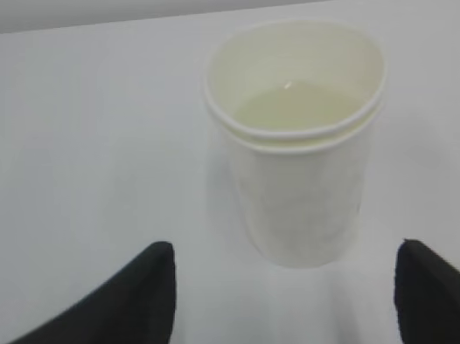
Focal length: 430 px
[request] What's the left-right and up-down distance between where the gripper is pointing and the paper cup near 295,157? (Unit: inches) Format: JSON Positive means left and up.
[reply] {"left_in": -0.1, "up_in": 1.1}
